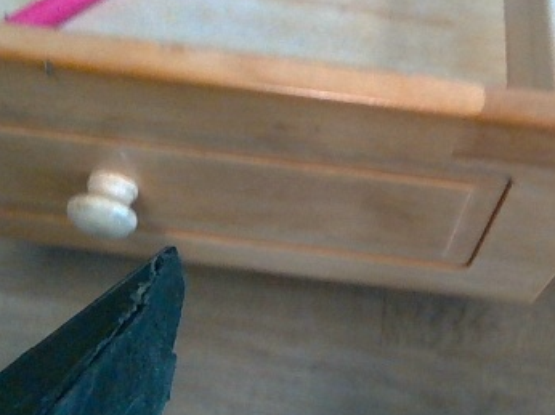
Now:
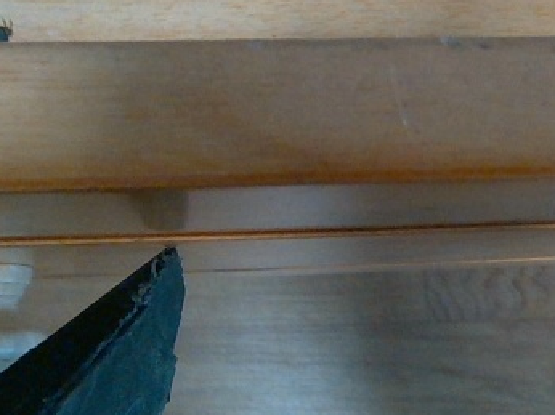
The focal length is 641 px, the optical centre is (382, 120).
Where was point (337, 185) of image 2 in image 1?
moved
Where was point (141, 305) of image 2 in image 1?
on the gripper
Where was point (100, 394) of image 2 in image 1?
on the gripper
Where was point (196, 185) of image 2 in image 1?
moved
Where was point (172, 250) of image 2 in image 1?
on the gripper
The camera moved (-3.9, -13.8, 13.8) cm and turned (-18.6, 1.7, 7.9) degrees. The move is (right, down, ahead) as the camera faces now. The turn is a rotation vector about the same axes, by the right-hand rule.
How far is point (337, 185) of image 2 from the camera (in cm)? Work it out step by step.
Match in image 1: it moved, so can't triangulate
Depth ≈ 6.8 cm
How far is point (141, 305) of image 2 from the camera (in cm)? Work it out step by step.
Match in image 1: it moves with the camera, so can't triangulate
Depth ≈ 8.3 cm
